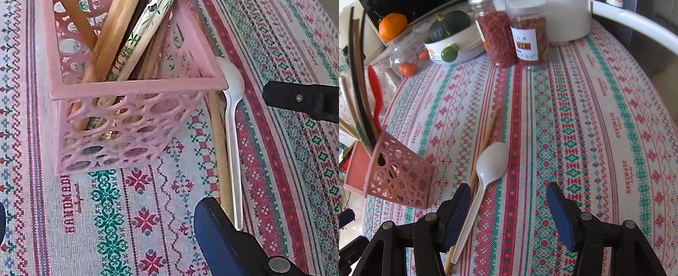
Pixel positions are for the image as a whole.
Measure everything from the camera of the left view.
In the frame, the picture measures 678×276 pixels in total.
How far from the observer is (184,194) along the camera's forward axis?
21.7 centimetres

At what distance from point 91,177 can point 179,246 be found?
7.5 cm

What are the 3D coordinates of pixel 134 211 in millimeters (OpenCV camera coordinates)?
(-22, 48, 199)

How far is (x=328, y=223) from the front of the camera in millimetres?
254

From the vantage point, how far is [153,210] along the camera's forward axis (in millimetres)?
203

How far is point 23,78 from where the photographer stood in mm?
210

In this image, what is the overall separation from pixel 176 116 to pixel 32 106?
0.360 feet

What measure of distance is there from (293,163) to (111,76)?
0.188m

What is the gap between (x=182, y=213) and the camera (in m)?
0.210

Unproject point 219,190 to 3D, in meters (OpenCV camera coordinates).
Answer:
(0.038, 0.038, 0.228)

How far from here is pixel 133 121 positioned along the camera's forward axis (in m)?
0.154

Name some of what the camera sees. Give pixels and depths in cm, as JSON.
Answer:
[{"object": "pink lattice basket", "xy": [136, 109], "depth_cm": 14.1}]

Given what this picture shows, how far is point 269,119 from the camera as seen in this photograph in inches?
11.01

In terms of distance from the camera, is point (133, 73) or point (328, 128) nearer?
point (133, 73)

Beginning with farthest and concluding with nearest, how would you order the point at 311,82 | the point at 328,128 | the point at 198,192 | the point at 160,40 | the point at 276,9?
the point at 276,9, the point at 311,82, the point at 328,128, the point at 198,192, the point at 160,40

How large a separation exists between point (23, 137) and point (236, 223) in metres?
0.161

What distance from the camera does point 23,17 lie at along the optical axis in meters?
0.230
